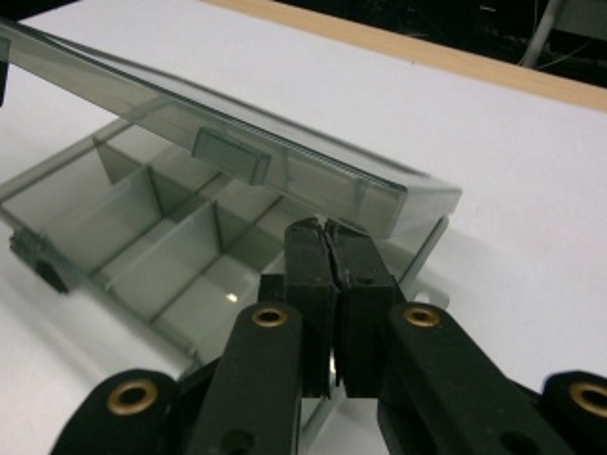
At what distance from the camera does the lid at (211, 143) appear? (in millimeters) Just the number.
94

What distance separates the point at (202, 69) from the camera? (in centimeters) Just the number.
38.0

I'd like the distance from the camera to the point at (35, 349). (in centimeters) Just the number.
19.1

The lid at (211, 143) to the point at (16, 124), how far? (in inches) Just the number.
12.2

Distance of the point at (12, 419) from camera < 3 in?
nope

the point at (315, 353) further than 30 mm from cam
yep

